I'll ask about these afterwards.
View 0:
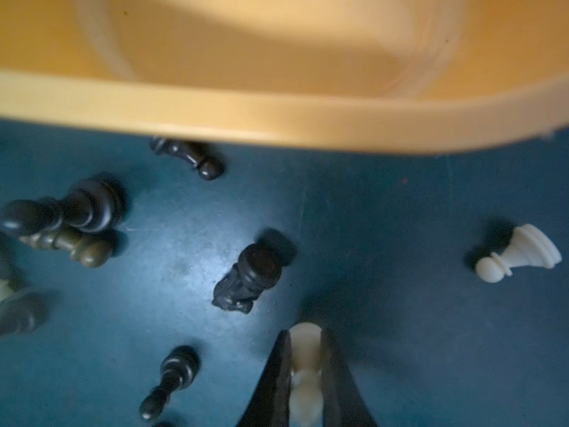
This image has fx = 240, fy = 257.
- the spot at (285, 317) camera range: 10.9 cm
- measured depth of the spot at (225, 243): 10.8 cm
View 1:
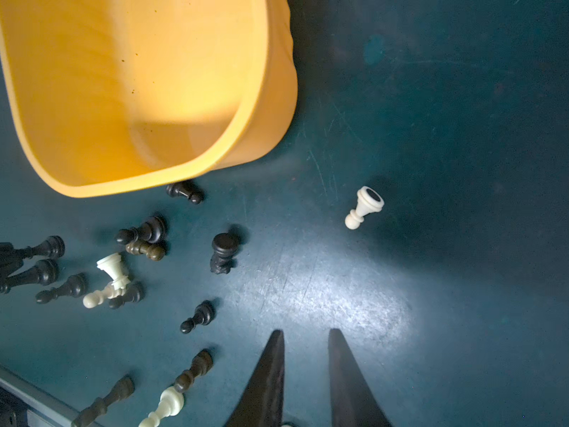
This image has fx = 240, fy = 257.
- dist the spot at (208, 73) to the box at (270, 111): 9.4 cm
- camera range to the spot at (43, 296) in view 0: 12.1 cm
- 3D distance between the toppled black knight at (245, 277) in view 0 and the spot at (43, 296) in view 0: 10.5 cm
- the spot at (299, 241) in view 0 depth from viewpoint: 10.4 cm
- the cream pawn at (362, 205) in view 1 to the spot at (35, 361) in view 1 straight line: 42.3 cm
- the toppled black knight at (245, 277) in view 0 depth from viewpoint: 9.2 cm
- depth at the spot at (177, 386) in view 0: 10.8 cm
